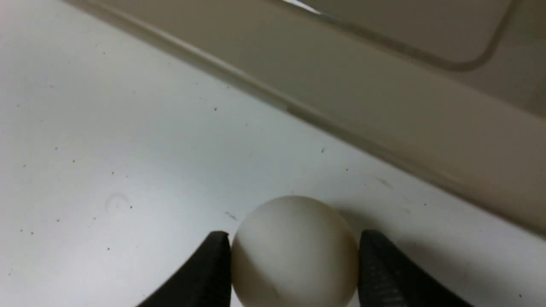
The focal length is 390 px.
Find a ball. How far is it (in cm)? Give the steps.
Location: (294, 250)
Endpoints: (232, 251), (357, 251)
Apparent span = 357 - 232 = 125 px
Actual span ≈ 3.6 cm
Depth = focal length * actual span / apparent span = 390 * 3.6 / 125 = 11.2 cm
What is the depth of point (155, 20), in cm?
17.4
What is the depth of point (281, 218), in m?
0.112
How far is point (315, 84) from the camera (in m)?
0.158
